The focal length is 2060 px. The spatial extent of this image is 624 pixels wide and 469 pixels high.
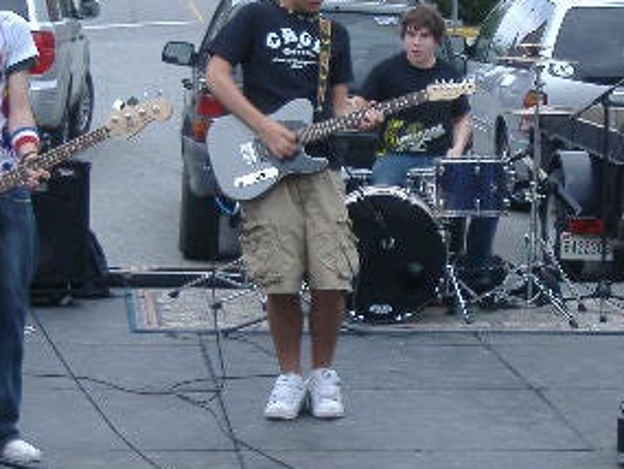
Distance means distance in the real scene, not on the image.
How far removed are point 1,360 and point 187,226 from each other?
6071 mm

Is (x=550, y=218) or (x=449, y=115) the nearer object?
(x=449, y=115)

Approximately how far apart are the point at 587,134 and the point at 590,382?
424cm

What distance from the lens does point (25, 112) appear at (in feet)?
24.7

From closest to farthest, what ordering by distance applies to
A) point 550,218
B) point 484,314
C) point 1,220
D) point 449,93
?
point 1,220, point 449,93, point 484,314, point 550,218

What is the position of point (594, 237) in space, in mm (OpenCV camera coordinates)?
(1865, 22, 13542)

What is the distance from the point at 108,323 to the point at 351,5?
4.07 meters

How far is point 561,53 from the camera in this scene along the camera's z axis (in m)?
16.1

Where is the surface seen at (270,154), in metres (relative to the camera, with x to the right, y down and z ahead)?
(-0.17, -0.32, 8.25)

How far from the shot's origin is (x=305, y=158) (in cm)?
827

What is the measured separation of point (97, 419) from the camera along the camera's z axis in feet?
27.7

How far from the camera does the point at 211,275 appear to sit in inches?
444

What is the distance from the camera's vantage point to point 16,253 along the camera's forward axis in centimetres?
755

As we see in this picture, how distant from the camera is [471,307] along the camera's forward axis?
11.1 meters

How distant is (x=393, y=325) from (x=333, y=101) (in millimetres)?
2508

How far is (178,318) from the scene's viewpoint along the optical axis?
425 inches

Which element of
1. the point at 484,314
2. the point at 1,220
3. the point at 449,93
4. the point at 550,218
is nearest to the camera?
the point at 1,220

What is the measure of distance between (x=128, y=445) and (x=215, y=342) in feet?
7.50

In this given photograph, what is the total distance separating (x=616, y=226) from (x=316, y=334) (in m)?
4.62

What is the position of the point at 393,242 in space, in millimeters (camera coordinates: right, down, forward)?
(417, 39, 10582)

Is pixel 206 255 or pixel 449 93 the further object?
pixel 206 255

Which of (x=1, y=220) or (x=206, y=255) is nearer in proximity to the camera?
(x=1, y=220)

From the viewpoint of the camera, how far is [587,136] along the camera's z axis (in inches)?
527
